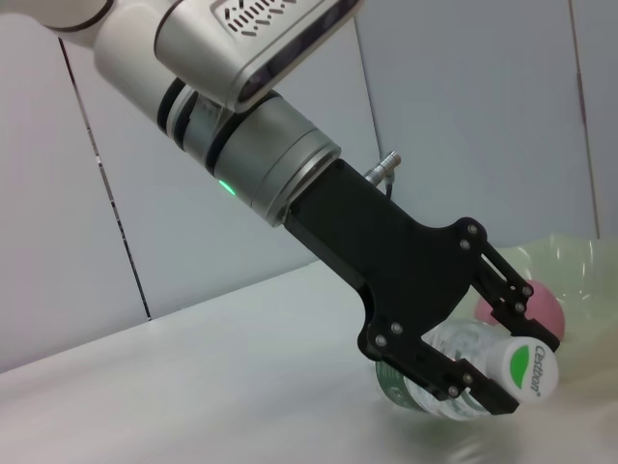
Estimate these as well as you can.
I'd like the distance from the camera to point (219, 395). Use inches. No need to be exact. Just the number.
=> 21
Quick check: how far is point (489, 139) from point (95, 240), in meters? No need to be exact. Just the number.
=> 0.52
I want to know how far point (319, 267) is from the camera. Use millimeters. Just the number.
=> 881
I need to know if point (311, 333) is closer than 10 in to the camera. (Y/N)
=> N
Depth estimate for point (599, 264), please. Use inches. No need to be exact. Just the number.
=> 22
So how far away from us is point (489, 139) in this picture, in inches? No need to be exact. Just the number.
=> 28
